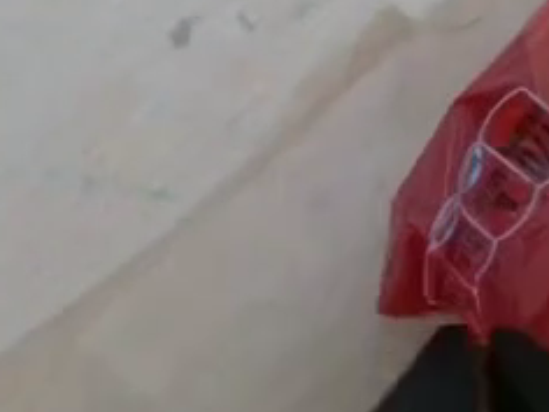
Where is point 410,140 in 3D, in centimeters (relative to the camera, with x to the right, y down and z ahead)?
(2.3, -1.1, 12.5)

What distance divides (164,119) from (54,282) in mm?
31

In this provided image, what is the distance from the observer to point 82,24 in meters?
0.13

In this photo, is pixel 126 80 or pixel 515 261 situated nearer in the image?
pixel 515 261

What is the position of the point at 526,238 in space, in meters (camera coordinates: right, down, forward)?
(0.037, 0.005, 0.105)

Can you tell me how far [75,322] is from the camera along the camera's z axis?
12.3 centimetres

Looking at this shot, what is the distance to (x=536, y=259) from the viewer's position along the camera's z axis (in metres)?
0.10

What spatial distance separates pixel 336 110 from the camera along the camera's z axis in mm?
127

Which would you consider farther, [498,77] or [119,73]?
[119,73]

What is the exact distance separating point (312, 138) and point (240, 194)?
0.01m

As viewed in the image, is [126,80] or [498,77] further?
[126,80]

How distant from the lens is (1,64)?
0.13m

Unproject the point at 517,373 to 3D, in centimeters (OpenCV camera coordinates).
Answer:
(2.8, 1.9, 8.4)

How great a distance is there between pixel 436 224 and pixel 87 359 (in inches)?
2.26

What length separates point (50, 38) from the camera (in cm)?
13.4

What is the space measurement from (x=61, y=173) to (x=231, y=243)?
30 mm

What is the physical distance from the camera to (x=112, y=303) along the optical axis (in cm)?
12.3

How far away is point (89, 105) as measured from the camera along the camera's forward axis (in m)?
0.13

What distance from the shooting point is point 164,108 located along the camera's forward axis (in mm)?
130

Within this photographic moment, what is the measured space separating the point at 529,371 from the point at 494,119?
4.1cm
